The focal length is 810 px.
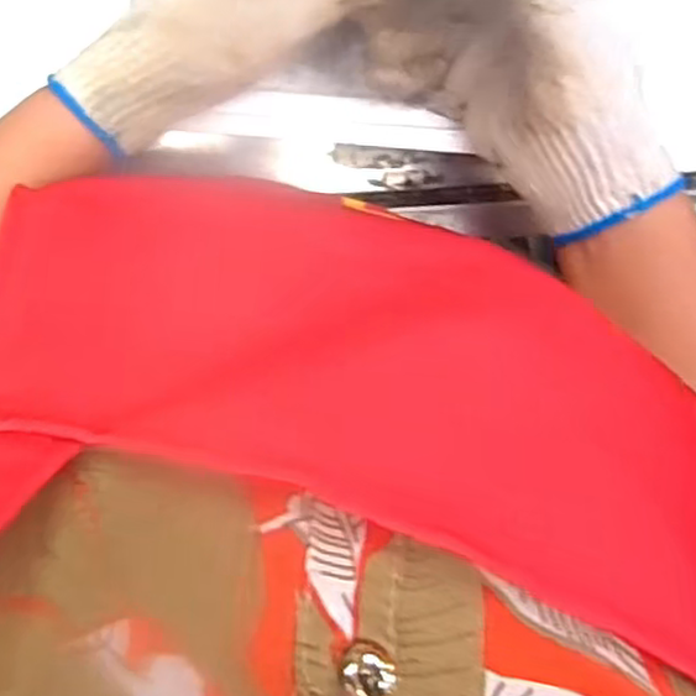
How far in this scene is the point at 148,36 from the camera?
299mm

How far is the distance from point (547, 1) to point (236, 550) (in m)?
0.243

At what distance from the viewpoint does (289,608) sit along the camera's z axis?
191 mm

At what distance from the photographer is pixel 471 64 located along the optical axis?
0.382 m

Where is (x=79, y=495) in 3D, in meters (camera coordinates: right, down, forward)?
(-0.062, 0.033, 0.188)

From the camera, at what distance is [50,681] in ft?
0.548

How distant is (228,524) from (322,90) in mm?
287

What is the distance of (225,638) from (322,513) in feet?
0.123

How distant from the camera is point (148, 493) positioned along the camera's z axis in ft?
0.641

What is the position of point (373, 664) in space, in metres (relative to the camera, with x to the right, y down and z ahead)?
(0.002, 0.062, 0.190)

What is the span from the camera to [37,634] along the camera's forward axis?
0.557 ft

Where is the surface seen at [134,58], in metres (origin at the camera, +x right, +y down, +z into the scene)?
(-0.084, -0.115, 0.298)

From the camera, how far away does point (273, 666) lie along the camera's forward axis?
184 millimetres

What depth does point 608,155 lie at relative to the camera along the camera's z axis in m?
0.350

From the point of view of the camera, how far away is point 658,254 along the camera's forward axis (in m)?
0.360
